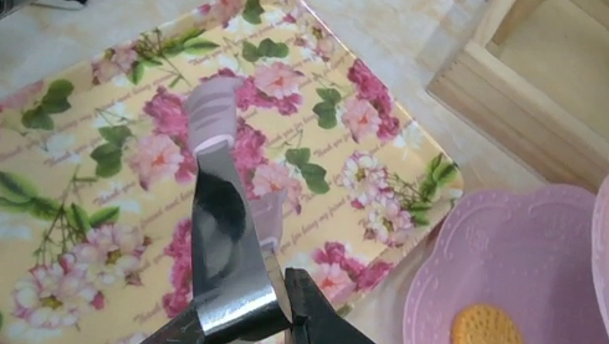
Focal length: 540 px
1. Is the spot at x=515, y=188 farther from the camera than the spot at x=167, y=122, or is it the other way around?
The spot at x=515, y=188
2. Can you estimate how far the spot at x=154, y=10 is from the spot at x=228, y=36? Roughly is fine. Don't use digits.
Fifty-three millimetres
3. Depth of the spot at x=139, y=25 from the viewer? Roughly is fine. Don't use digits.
Three hundred sixty-four millimetres
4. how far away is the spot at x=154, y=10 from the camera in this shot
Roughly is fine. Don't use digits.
Three hundred seventy-four millimetres
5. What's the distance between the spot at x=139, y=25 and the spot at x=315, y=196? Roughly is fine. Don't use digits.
One hundred sixty-six millimetres
